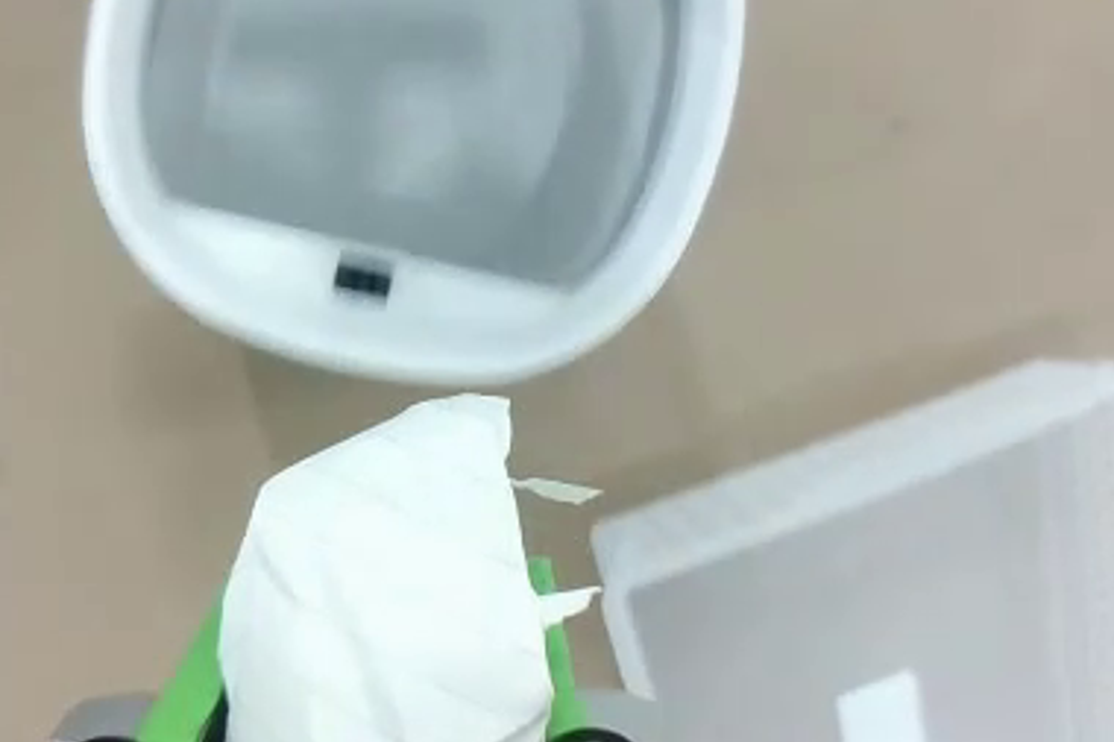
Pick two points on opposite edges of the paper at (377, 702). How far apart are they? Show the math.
Real size ≈ 3.7 cm
Edge pixels: (229, 702), (548, 704)
Size in the image = √((548 - 229)² + (704 - 702)²) = 319 px
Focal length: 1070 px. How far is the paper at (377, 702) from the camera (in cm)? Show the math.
Distance from the camera = focal length · real size / size in the image = 1070 · 3.7 / 319 = 12.4 cm
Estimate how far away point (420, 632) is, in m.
0.122
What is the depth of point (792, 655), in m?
0.387
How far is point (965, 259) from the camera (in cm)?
36.9
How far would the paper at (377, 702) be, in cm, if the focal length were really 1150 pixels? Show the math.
Distance from the camera = focal length · real size / size in the image = 1150 · 3.7 / 319 = 13.3 cm
